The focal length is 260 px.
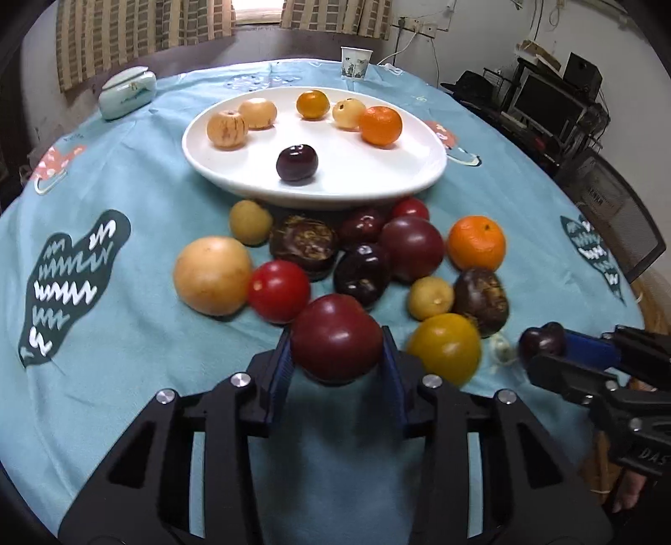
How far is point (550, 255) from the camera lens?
0.644 feet

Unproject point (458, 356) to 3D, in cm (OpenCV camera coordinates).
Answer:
(5.4, 4.0, 10.0)

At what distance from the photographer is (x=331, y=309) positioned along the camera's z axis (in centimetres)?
10.5

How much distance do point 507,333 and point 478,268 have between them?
52mm

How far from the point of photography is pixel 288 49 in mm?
827

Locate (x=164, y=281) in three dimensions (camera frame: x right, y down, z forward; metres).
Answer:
(-0.105, 0.009, 0.133)

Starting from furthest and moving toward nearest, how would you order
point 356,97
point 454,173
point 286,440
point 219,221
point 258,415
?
1. point 356,97
2. point 454,173
3. point 219,221
4. point 286,440
5. point 258,415

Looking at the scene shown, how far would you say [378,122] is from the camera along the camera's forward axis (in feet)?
0.758

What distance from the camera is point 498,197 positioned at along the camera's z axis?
24.5cm

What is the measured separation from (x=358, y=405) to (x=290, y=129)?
0.270 m

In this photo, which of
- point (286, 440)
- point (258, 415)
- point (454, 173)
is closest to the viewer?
point (258, 415)

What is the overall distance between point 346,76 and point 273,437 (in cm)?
63.3

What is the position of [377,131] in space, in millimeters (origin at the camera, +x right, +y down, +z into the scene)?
(43, -137, 236)

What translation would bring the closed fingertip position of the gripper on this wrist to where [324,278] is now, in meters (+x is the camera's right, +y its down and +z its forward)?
(-0.006, -0.027, 0.019)

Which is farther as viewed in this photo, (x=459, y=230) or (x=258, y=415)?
(x=459, y=230)

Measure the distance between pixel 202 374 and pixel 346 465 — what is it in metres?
0.081

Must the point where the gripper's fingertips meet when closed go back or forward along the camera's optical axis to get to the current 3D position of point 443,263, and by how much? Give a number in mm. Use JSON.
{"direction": "forward", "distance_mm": 42}

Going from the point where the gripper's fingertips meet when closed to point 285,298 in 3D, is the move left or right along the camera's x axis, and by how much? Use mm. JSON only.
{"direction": "left", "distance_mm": 22}

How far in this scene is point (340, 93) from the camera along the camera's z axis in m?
0.295

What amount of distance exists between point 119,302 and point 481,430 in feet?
0.640

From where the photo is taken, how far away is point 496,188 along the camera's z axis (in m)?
0.255

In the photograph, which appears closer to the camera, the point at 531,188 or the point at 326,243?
the point at 326,243

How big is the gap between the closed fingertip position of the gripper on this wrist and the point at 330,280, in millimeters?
33

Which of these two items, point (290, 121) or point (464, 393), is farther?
point (290, 121)

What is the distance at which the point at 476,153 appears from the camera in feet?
1.014

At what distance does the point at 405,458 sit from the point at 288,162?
0.650 feet

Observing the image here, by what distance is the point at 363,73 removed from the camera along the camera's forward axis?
18.44 inches
